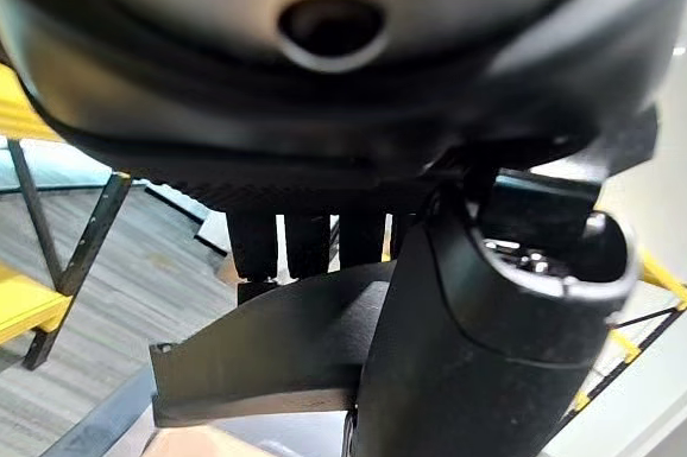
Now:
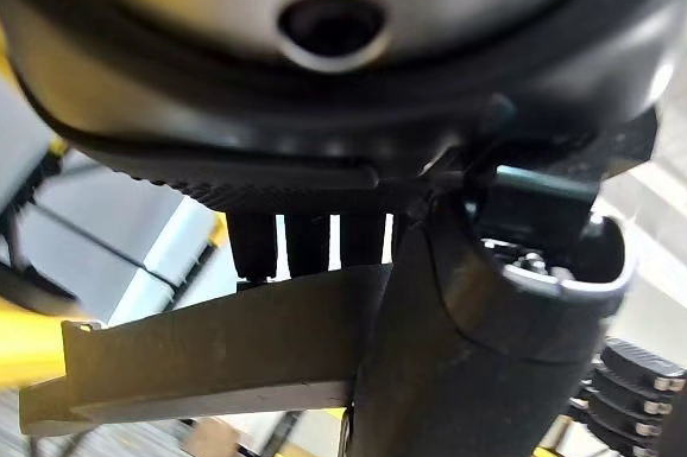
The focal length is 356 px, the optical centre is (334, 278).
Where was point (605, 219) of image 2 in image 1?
on the gripper
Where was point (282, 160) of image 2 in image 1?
on the gripper
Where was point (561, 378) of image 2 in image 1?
on the gripper
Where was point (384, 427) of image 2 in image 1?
on the gripper
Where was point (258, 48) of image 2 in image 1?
on the gripper
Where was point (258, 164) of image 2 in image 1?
on the gripper
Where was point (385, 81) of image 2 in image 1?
on the gripper
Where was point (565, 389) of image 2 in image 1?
on the gripper
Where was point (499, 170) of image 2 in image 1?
moved
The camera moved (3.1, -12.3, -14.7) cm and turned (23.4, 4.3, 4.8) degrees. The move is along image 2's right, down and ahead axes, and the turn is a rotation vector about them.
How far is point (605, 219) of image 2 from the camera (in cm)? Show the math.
In image 1: it moves with the camera, so can't triangulate
Depth by eye ~ 7.6 cm
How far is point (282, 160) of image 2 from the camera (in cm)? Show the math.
In image 1: it moves with the camera, so can't triangulate
Depth by eye ~ 6.5 cm
